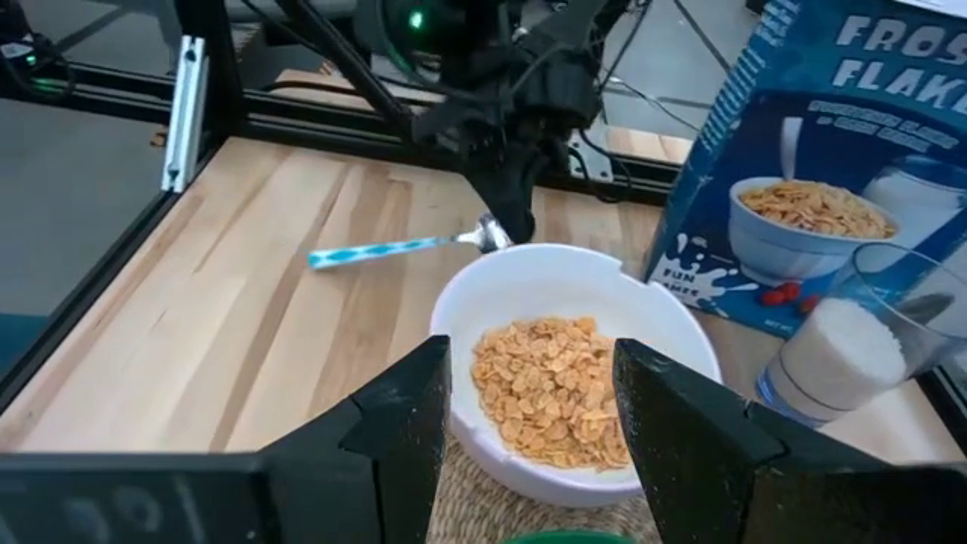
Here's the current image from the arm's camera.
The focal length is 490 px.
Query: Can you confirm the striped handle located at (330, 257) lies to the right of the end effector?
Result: Nope
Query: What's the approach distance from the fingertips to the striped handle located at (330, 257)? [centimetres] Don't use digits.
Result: Thirty-three centimetres
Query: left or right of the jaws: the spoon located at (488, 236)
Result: Left
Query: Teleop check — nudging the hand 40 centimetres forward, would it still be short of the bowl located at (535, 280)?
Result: Nope
